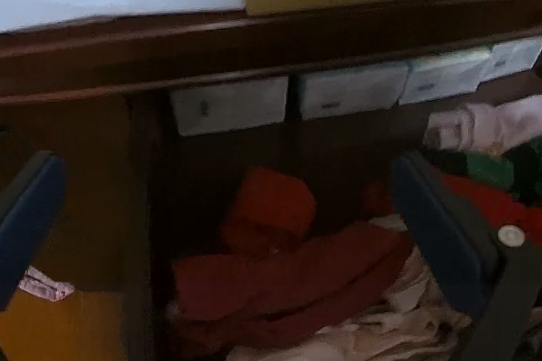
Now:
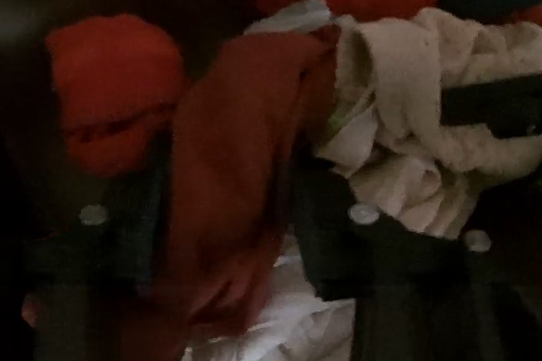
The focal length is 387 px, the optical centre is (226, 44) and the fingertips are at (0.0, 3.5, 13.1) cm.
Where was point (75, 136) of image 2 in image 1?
[231, 221]
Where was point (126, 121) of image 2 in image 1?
[265, 228]
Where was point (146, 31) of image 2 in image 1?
[302, 190]
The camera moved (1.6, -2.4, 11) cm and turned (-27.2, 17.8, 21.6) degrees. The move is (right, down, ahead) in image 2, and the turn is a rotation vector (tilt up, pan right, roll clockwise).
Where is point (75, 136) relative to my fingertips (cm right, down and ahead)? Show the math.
Match in image 1: (231, 221)
Lens distortion: too large to triangulate
Depth by eye ≈ 14.0 cm
Right of the camera ≈ -5.9 cm
Down from the camera ≈ 3.6 cm
Offset = (right, down, depth) − fingertips = (-5.9, 3.6, 14.0) − (0.0, 3.5, 13.1) = (-5.9, 0.1, 0.9) cm
Between the fingers? no
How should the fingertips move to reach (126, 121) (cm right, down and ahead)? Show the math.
Match in image 1: (265, 228)
Lens distortion: too large to triangulate
Depth by eye ≈ 13.9 cm
Right of the camera ≈ -3.8 cm
Down from the camera ≈ 2.9 cm
Offset = (right, down, depth) − fingertips = (-3.8, 2.9, 13.9) − (0.0, 3.5, 13.1) = (-3.8, -0.6, 0.8) cm
Between the fingers? maybe
